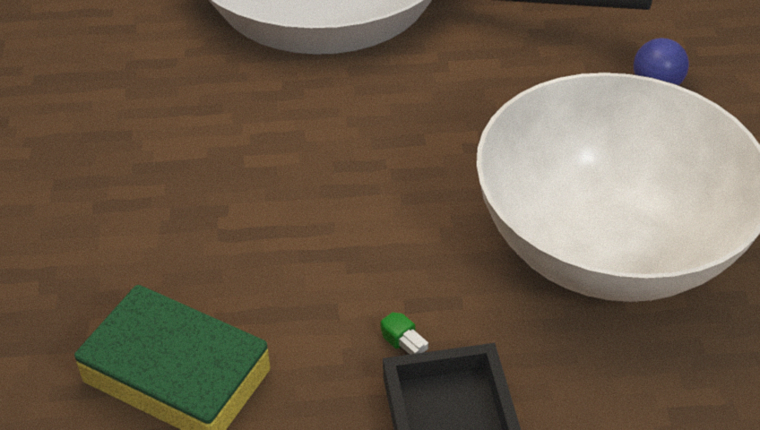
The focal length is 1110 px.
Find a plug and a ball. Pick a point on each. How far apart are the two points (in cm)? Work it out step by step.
Plug: at (402, 333), depth: about 71.2 cm
Ball: at (661, 61), depth: about 86.5 cm
Gap across the image: about 28.3 cm
Depth gap = 86.5 - 71.2 = 15.3 cm
Straight-line distance = sqrt(gap across the image^2 + depth gap^2) = sqrt(28.3^2 + 15.3^2) = 32.2 cm
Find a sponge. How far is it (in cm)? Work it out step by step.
Pixel: (173, 361)
Edge pixels: (97, 328), (249, 396)
Apparent size = sqrt((249 - 97)^2 + (396 - 328)^2) = 167 px
Physical size: about 10.5 cm
Depth = focal length * physical size / apparent size = 1110 * 10.5 / 167 = 69.8 cm
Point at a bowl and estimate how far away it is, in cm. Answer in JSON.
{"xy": [621, 184], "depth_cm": 81.2}
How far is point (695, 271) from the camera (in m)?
0.666
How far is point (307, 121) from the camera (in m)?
0.873
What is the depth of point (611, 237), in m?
0.781
